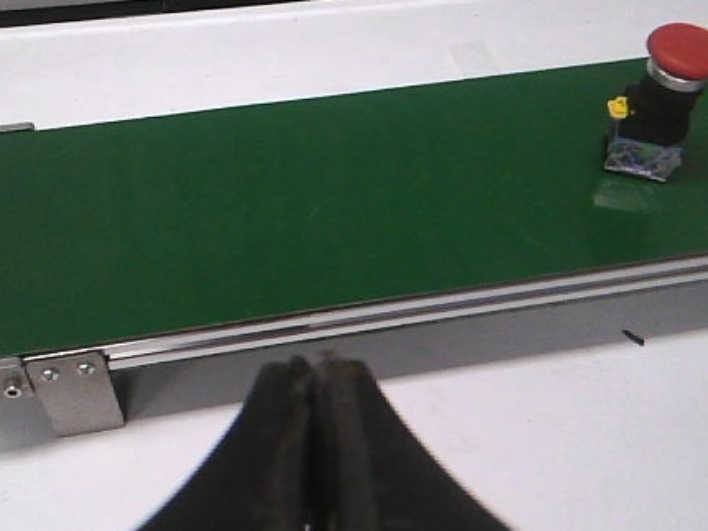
Input: How far away from the viewer does pixel (x=124, y=115) sit?
Output: 54.9 centimeters
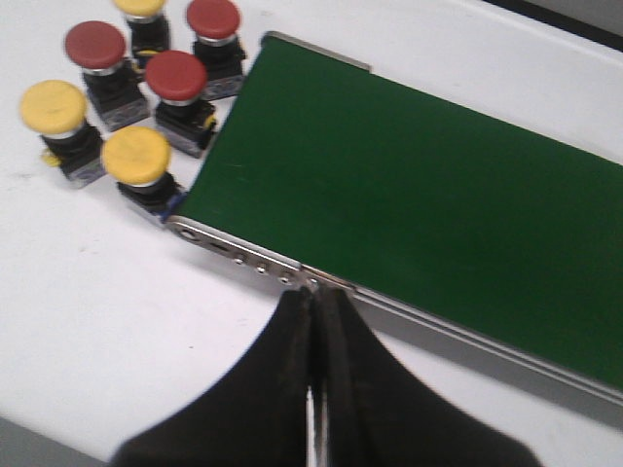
Input: How far away from the viewer does pixel (x=41, y=407) sit?
Output: 28.7 centimeters
